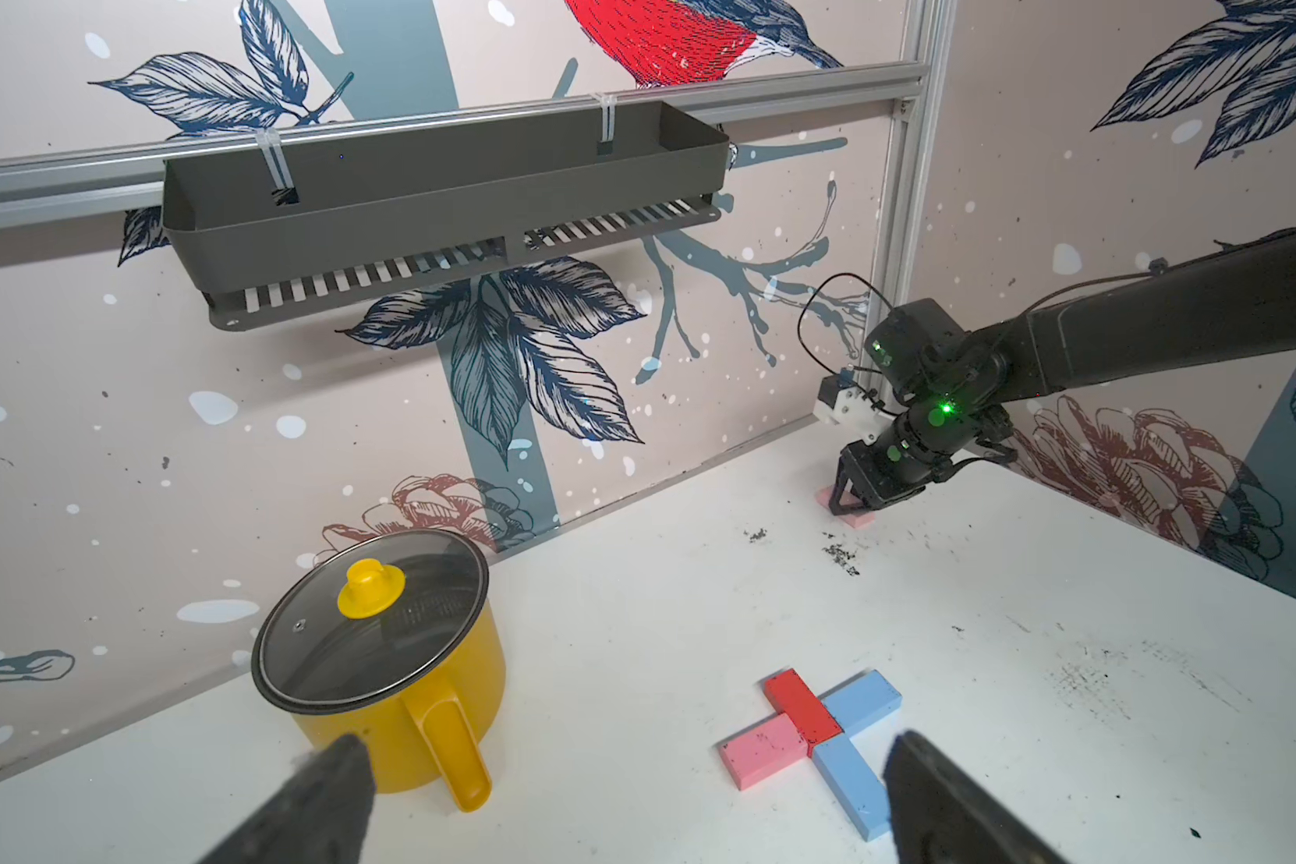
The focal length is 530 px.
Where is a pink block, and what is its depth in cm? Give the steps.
Pixel: (770, 745)
Edge pixels: (728, 769), (799, 731)
Span in the image = sqrt((799 - 728)**2 + (769 - 731)**2) = 81 px
Physical span ~ 6.2 cm
Distance from the camera = focal length * physical span / span in the image = 530 * 6.2 / 81 = 40.6 cm
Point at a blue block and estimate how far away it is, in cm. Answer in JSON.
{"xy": [858, 791], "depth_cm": 37.0}
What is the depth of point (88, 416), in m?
0.430
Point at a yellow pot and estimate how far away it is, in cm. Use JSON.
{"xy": [375, 648], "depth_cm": 36.9}
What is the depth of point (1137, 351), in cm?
32.8
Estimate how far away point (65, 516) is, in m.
0.446
